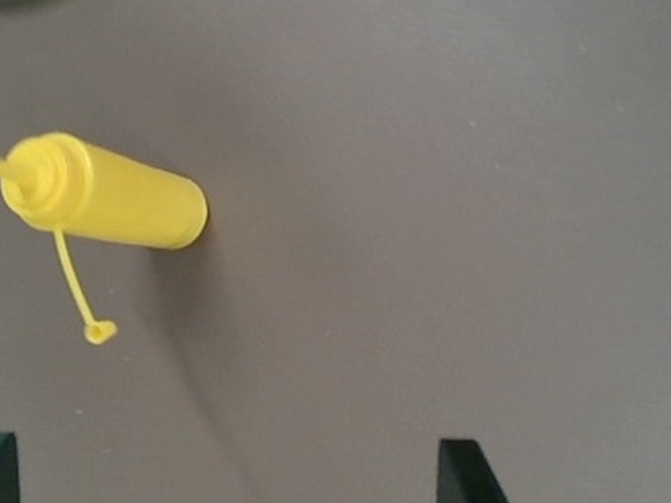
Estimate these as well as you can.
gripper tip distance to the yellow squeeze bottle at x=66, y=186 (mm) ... 229
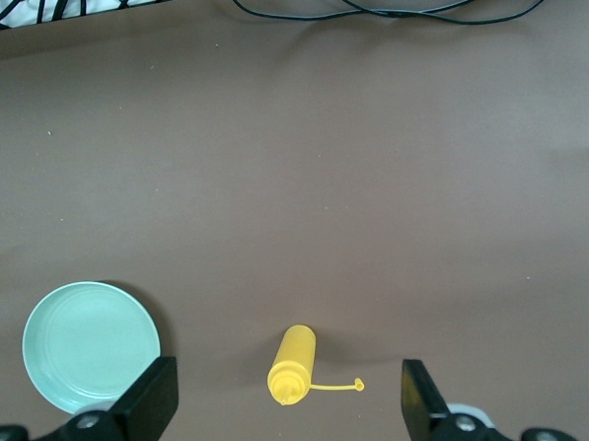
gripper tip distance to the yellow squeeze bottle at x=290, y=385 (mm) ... 268
